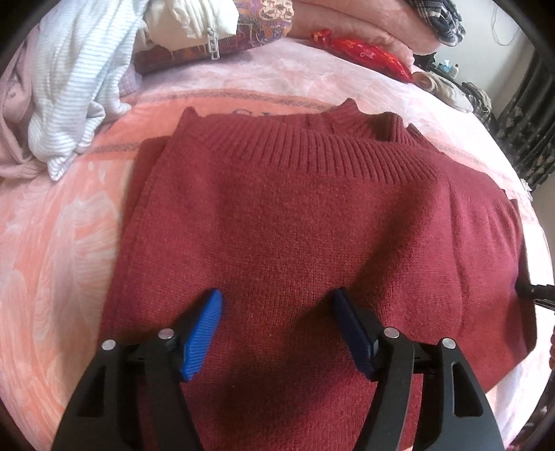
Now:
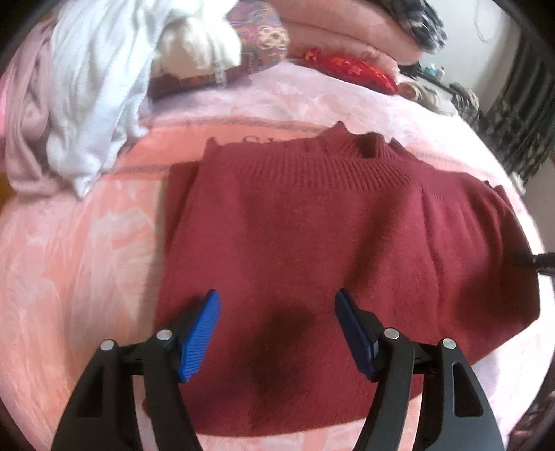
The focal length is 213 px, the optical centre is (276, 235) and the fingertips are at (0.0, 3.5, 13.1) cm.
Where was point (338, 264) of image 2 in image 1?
[341, 277]
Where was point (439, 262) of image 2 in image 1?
[465, 279]
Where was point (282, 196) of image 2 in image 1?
[270, 182]
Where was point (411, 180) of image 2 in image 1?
[437, 173]
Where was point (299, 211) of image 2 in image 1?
[291, 204]
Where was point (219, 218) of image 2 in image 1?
[178, 207]
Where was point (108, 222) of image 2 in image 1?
[75, 208]
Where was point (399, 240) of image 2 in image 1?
[420, 253]
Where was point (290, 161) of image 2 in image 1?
[286, 137]
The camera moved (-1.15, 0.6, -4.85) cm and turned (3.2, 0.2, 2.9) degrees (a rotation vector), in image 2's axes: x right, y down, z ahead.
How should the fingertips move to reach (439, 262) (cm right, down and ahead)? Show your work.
In image 1: (465, 279)
Lens distortion: too large to triangulate
Depth by eye ≈ 16.4 cm
Right of the camera ≈ 16.1 cm
Down from the camera ≈ 2.6 cm
Offset = (right, down, depth) − fingertips = (16.1, 2.6, 16.4) − (0.0, 3.5, 13.1) = (16.1, -0.9, 3.3) cm
Between the fingers? no
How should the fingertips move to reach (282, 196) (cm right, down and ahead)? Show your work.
In image 1: (270, 182)
Lens distortion: small
Corrected for the turn = (270, 182) rotated by (-3.2, -0.2, -2.9) degrees = (267, 195)
Shift in x = 267 − 282 = -15 px
Pixels from centre = 267 − 276 = -9 px
Depth = (focal length × move right − pixels from centre × move ahead) / shift = (213 × (-1.15) − (-9) × (-4.85)) / (-15) = (-244.95 − 43.65) / (-15) = -288.6 / (-15) = 19.2 cm
Right of the camera = (x − centre x) × depth / focal length = (282 − 276) × 19.2 / 213 = 0.5 cm
Down from the camera = (y − centre y) × depth / focal length = (196 − 235) × 19.2 / 213 = -3.5 cm
Offset = (right, down, depth) − fingertips = (0.5, -3.5, 19.2) − (0.0, 3.5, 13.1) = (0.5, -7.0, 6.1) cm
Between the fingers? no
